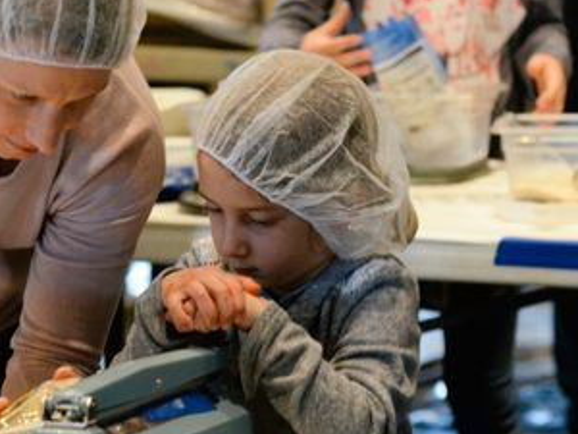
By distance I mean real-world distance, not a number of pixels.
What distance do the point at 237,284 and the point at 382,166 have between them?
9.4 inches

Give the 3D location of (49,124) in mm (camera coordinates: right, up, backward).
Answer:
(-232, 90, -2775)

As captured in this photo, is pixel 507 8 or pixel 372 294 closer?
pixel 372 294

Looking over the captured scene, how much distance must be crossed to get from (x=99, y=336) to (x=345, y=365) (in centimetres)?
41

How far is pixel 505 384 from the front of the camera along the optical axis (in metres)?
4.64

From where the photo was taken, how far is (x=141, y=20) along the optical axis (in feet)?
9.34

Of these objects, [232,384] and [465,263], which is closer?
[232,384]

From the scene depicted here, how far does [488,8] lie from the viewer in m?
4.68

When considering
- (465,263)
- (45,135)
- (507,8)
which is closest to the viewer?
(45,135)

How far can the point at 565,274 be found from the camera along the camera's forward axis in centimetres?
381

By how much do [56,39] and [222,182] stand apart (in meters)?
0.30

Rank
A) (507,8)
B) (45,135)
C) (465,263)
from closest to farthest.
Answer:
(45,135) → (465,263) → (507,8)

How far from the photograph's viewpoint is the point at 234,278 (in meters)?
2.82

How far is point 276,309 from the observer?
280 cm

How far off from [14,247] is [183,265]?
0.63 ft

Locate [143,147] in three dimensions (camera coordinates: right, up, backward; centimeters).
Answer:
(-15, 7, -305)

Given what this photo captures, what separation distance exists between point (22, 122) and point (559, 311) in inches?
148

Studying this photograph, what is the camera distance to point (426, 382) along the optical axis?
6358mm

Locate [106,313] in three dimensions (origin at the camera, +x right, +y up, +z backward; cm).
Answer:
(-20, -11, -316)

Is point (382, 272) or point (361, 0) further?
point (361, 0)

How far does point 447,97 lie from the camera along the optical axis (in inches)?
172

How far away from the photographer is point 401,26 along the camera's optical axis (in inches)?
173

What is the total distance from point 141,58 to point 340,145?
11.8 ft
